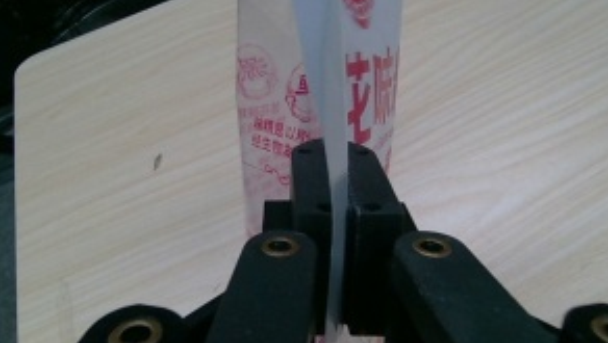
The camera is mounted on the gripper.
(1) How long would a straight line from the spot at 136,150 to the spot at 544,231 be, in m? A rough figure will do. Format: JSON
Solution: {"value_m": 0.28}
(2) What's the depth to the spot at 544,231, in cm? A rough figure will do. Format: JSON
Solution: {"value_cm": 25}
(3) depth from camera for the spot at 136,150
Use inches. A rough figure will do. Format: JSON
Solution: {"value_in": 14}
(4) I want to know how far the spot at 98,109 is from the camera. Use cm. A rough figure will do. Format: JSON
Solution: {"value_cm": 38}
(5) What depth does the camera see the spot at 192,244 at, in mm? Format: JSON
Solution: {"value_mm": 286}
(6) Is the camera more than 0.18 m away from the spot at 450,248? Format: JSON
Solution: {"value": false}
